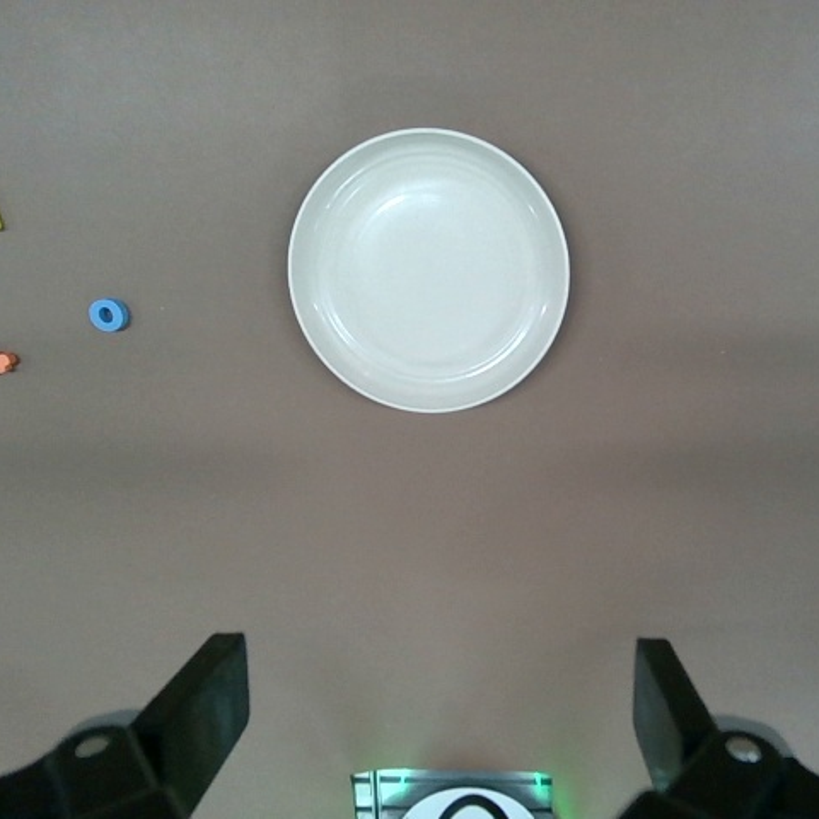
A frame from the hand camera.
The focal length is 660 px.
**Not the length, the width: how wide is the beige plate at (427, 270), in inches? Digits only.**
7.8

